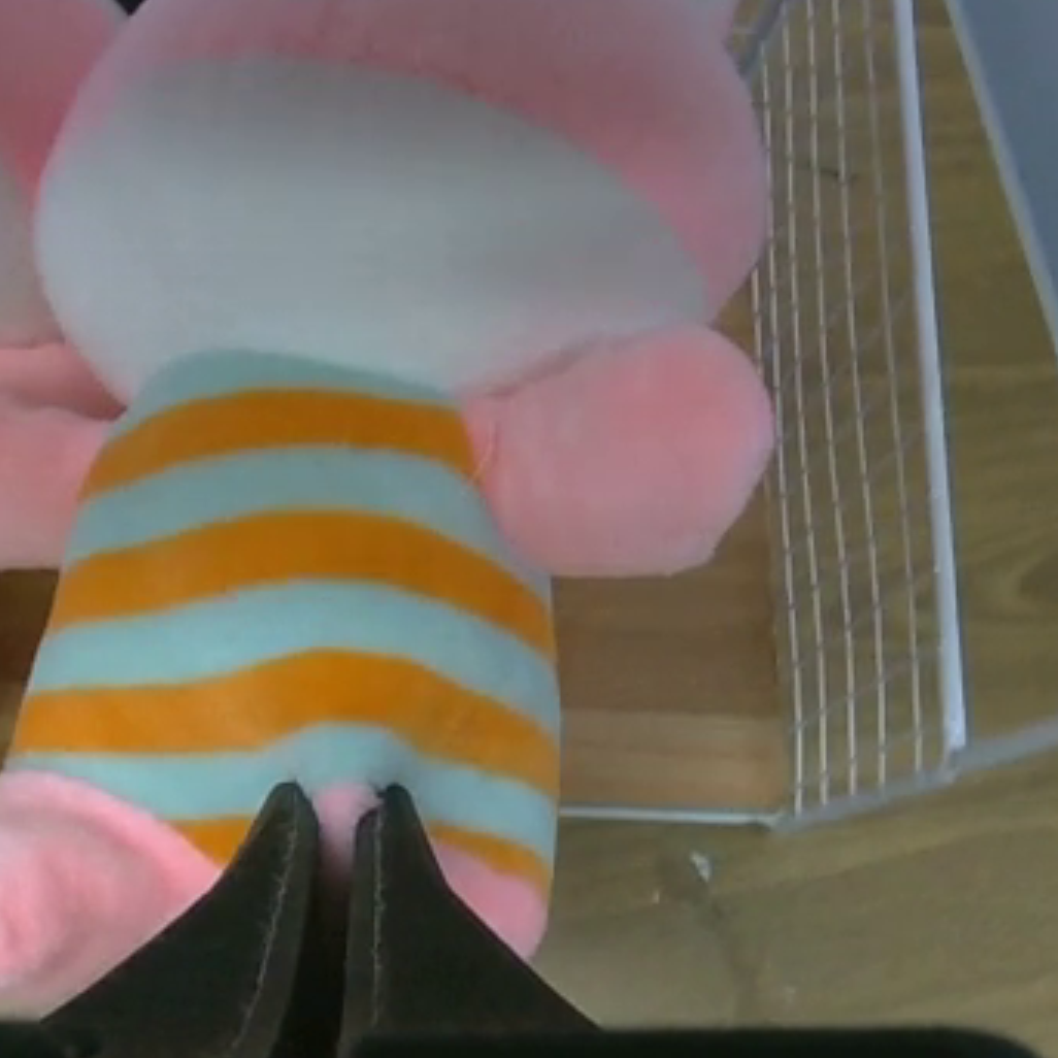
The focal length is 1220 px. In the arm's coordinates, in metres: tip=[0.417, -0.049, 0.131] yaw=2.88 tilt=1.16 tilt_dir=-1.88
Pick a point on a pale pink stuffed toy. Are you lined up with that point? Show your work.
Pale pink stuffed toy: at (403, 221)
Going straight down, the gripper lands at: (315, 900)
Error right in the picture ≈ 0.006 m
Error up in the picture ≈ 0.073 m
Picture right, in the arm's axes = (cos(yaw), sin(yaw)) = (cos(2.88), sin(2.88)) = (-0.966, 0.259)
Picture up, in the arm's axes = (-sin(yaw), cos(yaw)) = (-0.259, -0.966)
Move = error right · picture right + error up · picture up = 0.006 · (-0.966, 0.259) + 0.073 · (-0.259, -0.966) = (-0.025, -0.069) m
Target = tip + move = (0.417, -0.049) + (-0.025, -0.069) = (0.392, -0.118) m
Distance to move = √((-0.025)² + (-0.069)²) = 0.073 m
Lined up (within 0.02 m)? 0.073 ≥ 0.02, so no
